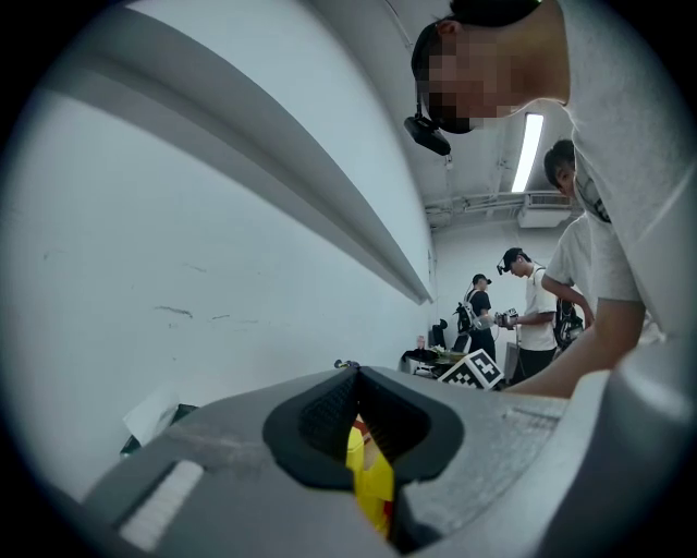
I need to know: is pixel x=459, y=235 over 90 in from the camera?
Yes
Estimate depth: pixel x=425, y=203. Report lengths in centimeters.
Approximately 258.2 cm
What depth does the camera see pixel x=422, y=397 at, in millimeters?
Approximately 63 mm
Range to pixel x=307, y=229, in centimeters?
Approximately 57.0 cm
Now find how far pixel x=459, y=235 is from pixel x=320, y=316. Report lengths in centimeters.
Approximately 358.1 cm
